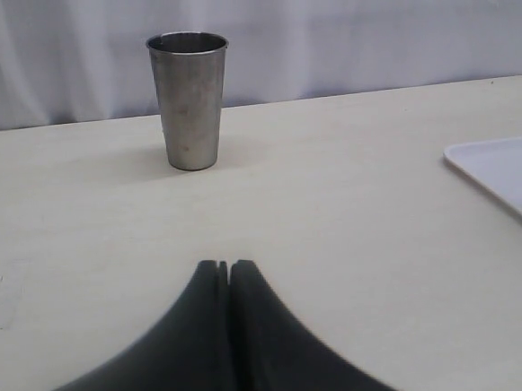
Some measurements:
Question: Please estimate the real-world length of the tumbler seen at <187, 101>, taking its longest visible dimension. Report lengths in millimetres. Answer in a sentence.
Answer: The actual length of the tumbler seen at <187, 101> is close to 160 mm.

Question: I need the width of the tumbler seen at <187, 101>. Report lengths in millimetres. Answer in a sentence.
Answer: A gripper closing on the tumbler seen at <187, 101> needs an opening of about 72 mm.

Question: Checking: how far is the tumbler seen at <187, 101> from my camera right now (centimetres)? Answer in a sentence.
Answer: The distance between the lens and the tumbler seen at <187, 101> is 47.0 cm.

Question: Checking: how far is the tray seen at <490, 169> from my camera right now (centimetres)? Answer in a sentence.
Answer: In this image, the depth of the tray seen at <490, 169> is roughly 52.3 cm.

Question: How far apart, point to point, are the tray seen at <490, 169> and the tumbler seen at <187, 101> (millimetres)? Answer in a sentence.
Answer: The actual distance between the tray seen at <490, 169> and the tumbler seen at <187, 101> is close to 360 mm.

